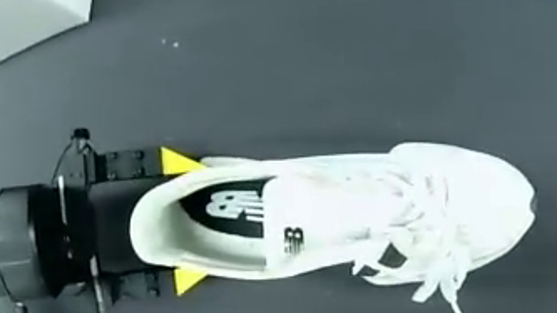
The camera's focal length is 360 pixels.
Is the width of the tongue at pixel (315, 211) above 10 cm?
No.
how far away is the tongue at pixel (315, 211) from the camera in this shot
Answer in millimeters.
Around 198 mm.
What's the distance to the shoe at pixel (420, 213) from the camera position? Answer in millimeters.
Around 212 mm.
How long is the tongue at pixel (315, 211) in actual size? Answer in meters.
Around 0.076 m.
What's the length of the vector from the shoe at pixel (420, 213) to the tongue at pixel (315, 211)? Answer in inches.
Around 2.6 in.
